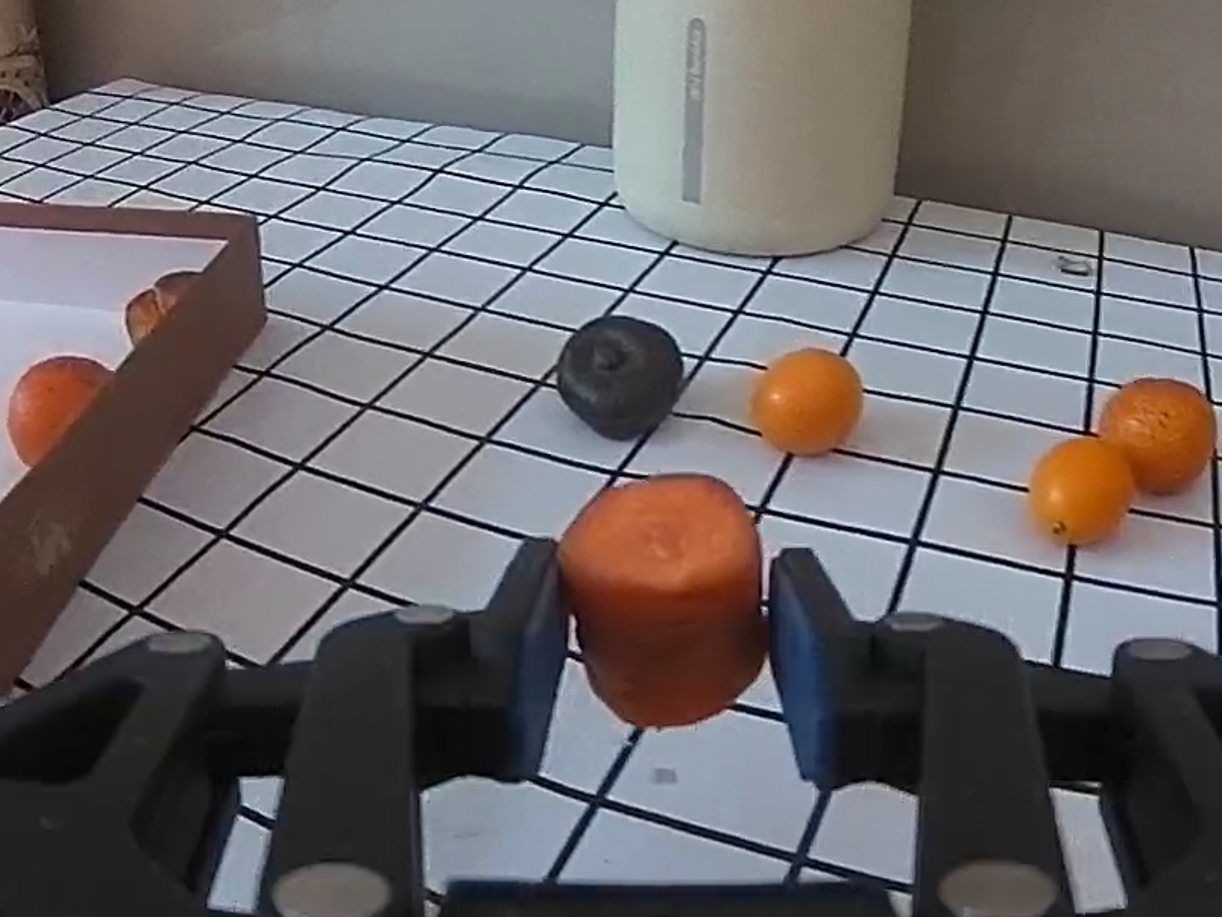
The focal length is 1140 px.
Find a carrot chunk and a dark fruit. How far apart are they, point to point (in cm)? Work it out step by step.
Carrot chunk: pixel (665, 592), depth ≈ 13.1 cm
Dark fruit: pixel (621, 375), depth ≈ 36.7 cm
Offset in the image plane ≈ 1.9 cm
Depth offset = 36.7 - 13.1 = 23.6 cm
Distance = sqrt(offset in the image plane^2 + depth offset^2) = sqrt(1.9^2 + 23.6^2) = 23.7 cm
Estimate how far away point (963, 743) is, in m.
0.076
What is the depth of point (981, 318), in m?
0.454
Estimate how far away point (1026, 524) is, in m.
0.332
